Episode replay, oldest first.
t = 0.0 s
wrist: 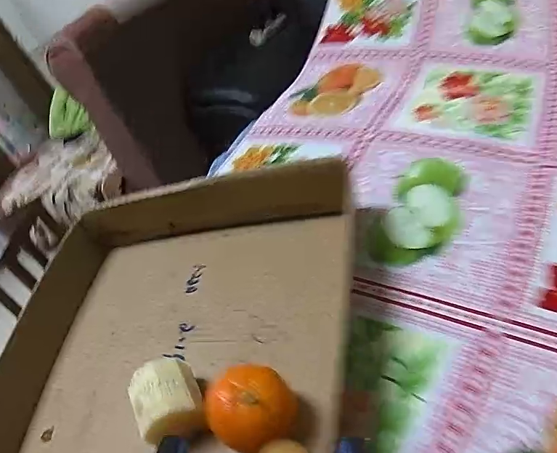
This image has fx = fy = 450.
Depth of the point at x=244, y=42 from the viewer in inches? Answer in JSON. {"result_in": 57.7}
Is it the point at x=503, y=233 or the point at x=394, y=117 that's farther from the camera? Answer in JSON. {"result": "point at x=394, y=117"}
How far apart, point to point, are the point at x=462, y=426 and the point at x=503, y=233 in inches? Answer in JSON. {"result_in": 4.2}
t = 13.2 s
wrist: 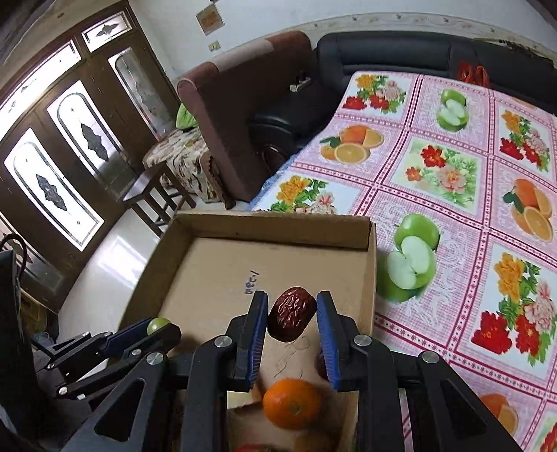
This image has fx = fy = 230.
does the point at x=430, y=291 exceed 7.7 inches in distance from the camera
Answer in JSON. {"result": false}
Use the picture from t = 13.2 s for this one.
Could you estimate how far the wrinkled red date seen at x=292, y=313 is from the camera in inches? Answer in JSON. {"result_in": 4.5}
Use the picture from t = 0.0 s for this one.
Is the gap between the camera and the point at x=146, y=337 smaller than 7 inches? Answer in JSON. {"result": false}
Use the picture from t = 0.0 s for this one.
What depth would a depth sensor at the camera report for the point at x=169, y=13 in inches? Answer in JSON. {"result_in": 48.7}
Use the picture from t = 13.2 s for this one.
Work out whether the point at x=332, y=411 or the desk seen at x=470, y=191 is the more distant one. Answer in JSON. {"result": "desk seen at x=470, y=191"}
